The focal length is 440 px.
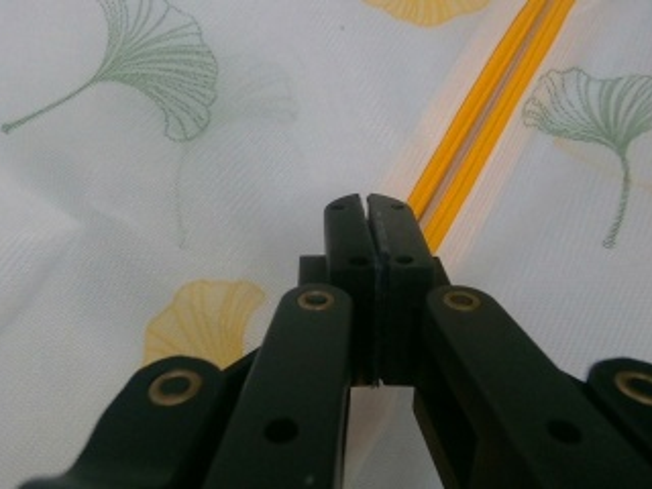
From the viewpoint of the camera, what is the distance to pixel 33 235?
0.380 feet

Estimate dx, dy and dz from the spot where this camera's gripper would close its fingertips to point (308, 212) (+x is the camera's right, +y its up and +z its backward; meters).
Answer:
(-0.011, 0.004, -0.011)

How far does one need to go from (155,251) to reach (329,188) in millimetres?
48

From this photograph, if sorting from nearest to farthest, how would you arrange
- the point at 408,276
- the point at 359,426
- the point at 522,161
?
the point at 408,276
the point at 359,426
the point at 522,161

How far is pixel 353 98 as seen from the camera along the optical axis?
12.9cm

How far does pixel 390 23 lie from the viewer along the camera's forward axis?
137 mm

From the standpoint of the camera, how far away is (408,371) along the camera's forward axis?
0.08 m

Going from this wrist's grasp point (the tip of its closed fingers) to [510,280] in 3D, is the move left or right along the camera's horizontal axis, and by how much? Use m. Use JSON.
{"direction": "right", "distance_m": 0.041}

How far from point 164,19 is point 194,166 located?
5.2 cm

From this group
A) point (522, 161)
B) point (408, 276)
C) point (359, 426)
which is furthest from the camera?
point (522, 161)

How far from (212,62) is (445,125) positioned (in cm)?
7.1

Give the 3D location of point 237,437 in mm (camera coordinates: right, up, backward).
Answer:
(-10, -21, -49)

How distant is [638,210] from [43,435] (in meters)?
0.16

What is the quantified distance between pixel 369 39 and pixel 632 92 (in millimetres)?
82

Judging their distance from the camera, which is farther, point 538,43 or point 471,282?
point 538,43

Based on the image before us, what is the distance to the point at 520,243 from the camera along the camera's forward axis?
11.7 centimetres

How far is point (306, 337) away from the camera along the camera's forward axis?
0.210 ft

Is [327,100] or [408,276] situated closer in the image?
[408,276]

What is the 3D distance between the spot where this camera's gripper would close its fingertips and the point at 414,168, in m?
0.03

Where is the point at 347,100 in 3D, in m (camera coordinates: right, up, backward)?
(0.006, 0.042, -0.129)

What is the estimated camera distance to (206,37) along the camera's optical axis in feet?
0.44

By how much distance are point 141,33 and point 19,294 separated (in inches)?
3.27

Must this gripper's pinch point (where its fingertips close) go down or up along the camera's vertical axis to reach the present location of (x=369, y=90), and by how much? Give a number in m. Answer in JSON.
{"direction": "up", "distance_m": 0.041}

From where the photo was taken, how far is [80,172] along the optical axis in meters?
0.12

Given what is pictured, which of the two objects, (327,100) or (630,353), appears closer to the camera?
(630,353)

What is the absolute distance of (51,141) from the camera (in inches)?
4.87

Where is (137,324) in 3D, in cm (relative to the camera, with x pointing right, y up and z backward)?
(-4.6, -2.0, -11.0)
